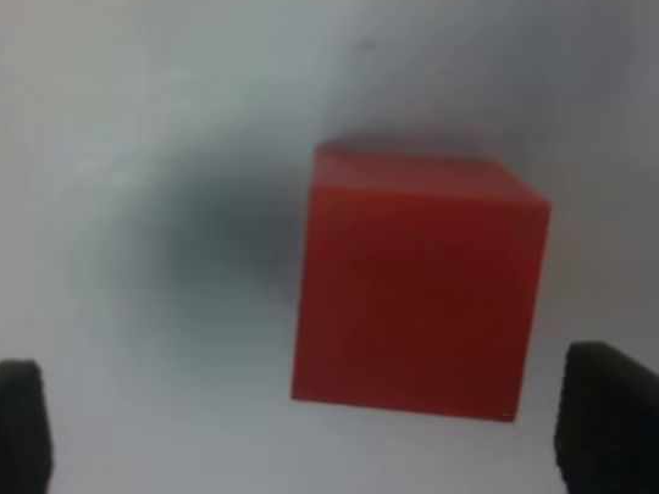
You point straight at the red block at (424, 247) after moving 2.4 cm right and 1.9 cm up.
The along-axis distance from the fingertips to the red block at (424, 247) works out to 1.2 cm.
